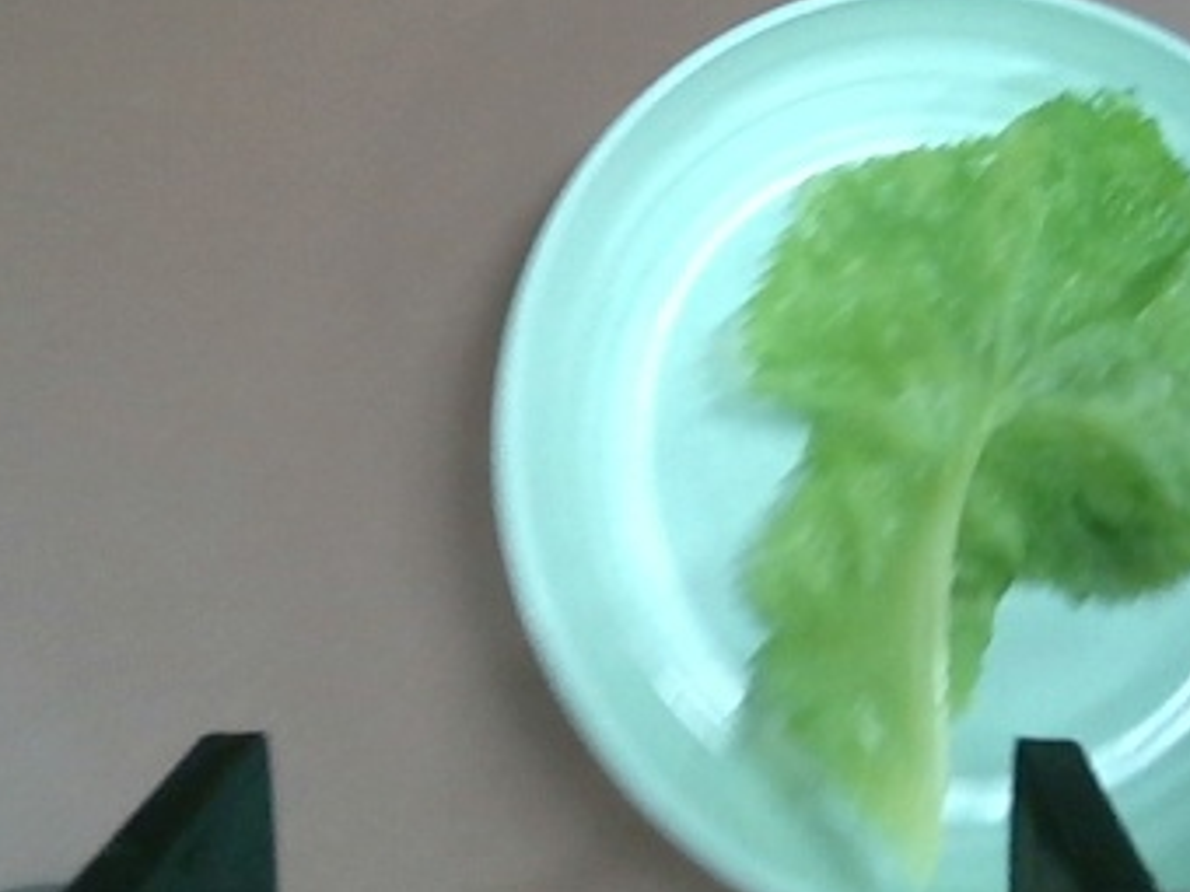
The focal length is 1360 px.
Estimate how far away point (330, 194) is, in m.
0.291
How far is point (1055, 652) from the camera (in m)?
0.282
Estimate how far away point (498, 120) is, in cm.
30.0
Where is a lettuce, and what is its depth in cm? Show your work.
Pixel: (1069, 369)
Edges: (798, 198), (1137, 593)
Size in the image = √((1137 − 798)² + (593 − 198)²) = 521 px
True size ≈ 11.2 cm
Distance from the camera = focal length × true size / size in the image = 1360 × 11.2 / 521 = 29.2 cm
